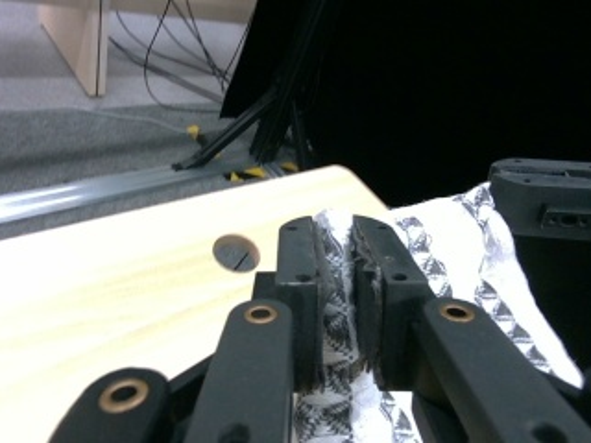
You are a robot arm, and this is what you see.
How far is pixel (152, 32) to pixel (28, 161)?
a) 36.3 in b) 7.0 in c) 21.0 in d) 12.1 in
a) 36.3 in
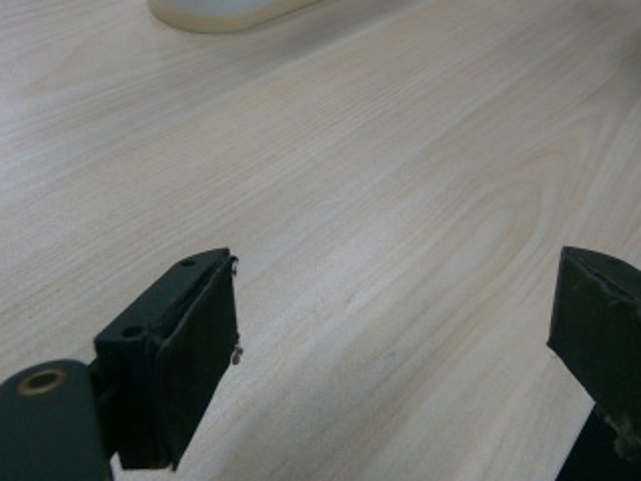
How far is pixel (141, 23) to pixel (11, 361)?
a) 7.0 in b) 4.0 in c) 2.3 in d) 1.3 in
a) 7.0 in
